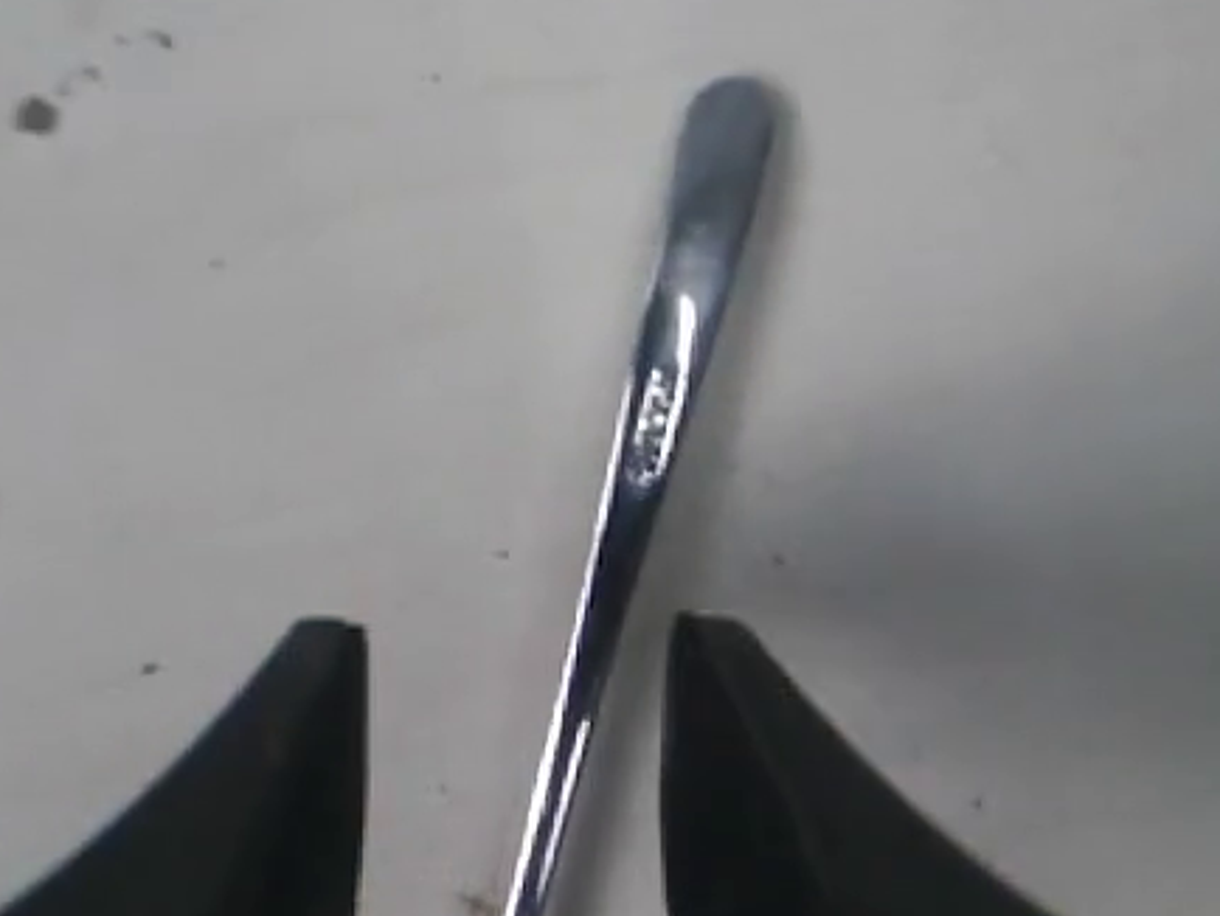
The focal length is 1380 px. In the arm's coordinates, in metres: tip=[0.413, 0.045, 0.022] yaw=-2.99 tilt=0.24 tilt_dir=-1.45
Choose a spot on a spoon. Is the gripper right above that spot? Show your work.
Spoon: pixel (729, 133)
Spot straight below the gripper: (512, 576)
Error right in the picture: about 0.023 m
Error up in the picture: about 0.052 m
Picture right, in the arm's axes = (cos(yaw), sin(yaw)) = (cos(-2.99), sin(-2.99)) = (-0.989, -0.151)
Picture up, in the arm's axes = (-sin(yaw), cos(yaw)) = (0.151, -0.989)
Move = error right * picture right + error up * picture up = 0.023 * (-0.989, -0.151) + 0.052 * (0.151, -0.989) = (-0.015, -0.055) m
Target = tip + move = (0.413, 0.045) + (-0.015, -0.055) = (0.398, -0.010) m
Distance to move = sqrt((-0.015)^2 + (-0.055)^2) = 0.057 m
Lined up (within 0.02 m)? 0.057 >= 0.02, so no
